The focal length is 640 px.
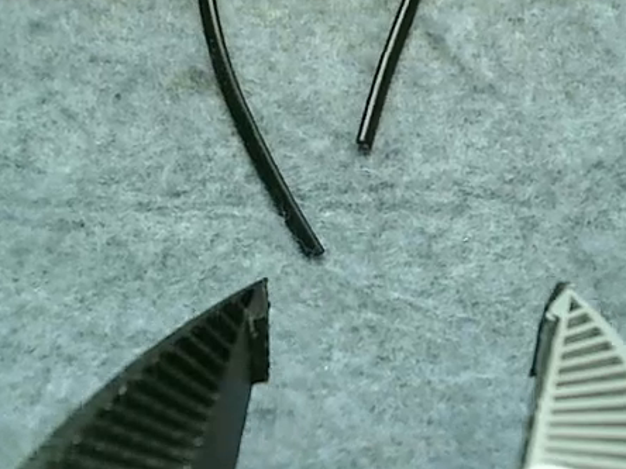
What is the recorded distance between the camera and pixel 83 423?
9.0 centimetres

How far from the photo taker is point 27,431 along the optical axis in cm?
14.7

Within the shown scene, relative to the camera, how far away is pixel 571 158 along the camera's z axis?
0.167 metres

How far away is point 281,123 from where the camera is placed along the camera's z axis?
0.531 feet

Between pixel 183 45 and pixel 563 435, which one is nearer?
pixel 563 435

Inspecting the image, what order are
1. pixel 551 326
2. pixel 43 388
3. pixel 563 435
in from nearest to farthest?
pixel 563 435 < pixel 551 326 < pixel 43 388

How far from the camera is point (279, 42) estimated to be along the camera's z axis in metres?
0.165

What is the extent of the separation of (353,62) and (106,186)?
0.232ft

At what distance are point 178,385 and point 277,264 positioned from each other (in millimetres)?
61

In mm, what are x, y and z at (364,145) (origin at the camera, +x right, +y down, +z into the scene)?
(13, -23, 162)

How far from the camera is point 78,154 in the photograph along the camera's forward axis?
0.514ft

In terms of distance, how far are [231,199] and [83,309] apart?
1.72 inches

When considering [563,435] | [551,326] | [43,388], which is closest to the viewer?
[563,435]

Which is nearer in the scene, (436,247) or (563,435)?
(563,435)

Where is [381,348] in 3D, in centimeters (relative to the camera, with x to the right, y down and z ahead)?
(1.7, 2.8, 15.6)

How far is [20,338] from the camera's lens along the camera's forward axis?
0.493 ft

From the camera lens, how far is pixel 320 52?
0.166 m

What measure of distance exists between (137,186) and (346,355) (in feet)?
0.217

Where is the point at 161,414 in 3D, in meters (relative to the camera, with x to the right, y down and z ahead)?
(-0.022, 0.026, 0.094)

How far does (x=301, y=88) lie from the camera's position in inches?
6.45

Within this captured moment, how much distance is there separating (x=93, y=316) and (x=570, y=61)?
0.139 m

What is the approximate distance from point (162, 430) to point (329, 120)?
95mm

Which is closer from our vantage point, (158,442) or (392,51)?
(158,442)
